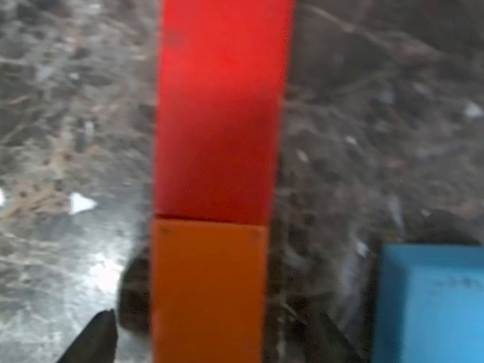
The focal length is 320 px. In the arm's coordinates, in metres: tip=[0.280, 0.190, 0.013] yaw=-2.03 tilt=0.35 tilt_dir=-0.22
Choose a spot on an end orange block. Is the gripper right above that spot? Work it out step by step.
End orange block: at (207, 316)
Where the gripper would land: (208, 326)
Error right in the picture ~ 0.000 m
Error up in the picture ~ 0.010 m
Picture right, in the arm's axes = (cos(yaw), sin(yaw)) = (cos(-2.03), sin(-2.03)) = (-0.443, -0.896)
Picture up, in the arm's axes = (-sin(yaw), cos(yaw)) = (0.896, -0.443)
Move = error right * picture right + error up * picture up = 0.000 * (-0.443, -0.896) + 0.010 * (0.896, -0.443) = (0.009, -0.004) m
Target = tip + move = (0.280, 0.190) + (0.009, -0.004) = (0.289, 0.186) m
Distance to move = sqrt(0.009**2 + (-0.004)**2) = 0.010 m
Lined up (within 0.02 m)? 0.010 < 0.02, so yes
